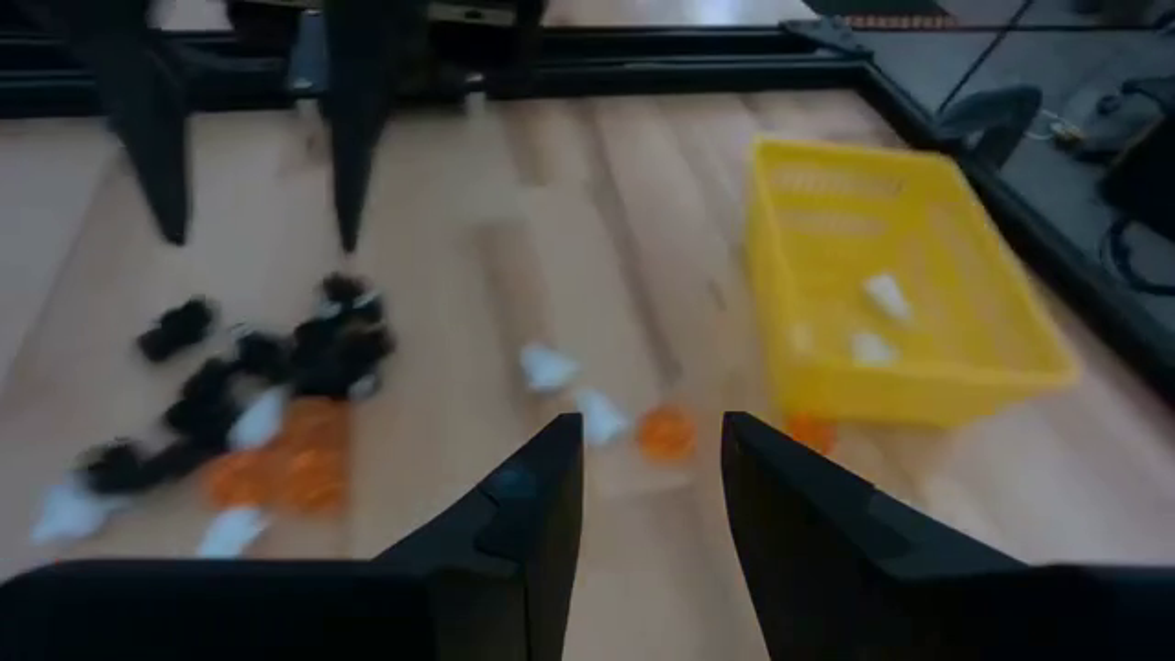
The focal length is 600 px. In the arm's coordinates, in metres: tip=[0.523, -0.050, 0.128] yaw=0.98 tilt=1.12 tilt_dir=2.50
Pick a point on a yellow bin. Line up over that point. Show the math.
Yellow bin: at (867, 213)
Going straight down, the gripper lands at: (589, 646)
Offset right in the picture: about 0.155 m
Offset up in the picture: about 0.222 m
Picture right, in the arm's axes = (cos(yaw), sin(yaw)) = (cos(0.98), sin(0.98)) = (0.557, 0.830)
Picture up, in the arm's axes = (-sin(yaw), cos(yaw)) = (-0.830, 0.557)
Move = offset right * picture right + offset up * picture up = 0.155 * (0.557, 0.830) + 0.222 * (-0.830, 0.557) = (-0.098, 0.252) m
New position = tip + move = (0.523, -0.050) + (-0.098, 0.252) = (0.425, 0.202) m
Distance to move = sqrt((-0.098)^2 + 0.252^2) = 0.270 m
Lined up before moving (within 0.02 m)? 0.270 >= 0.02, so no
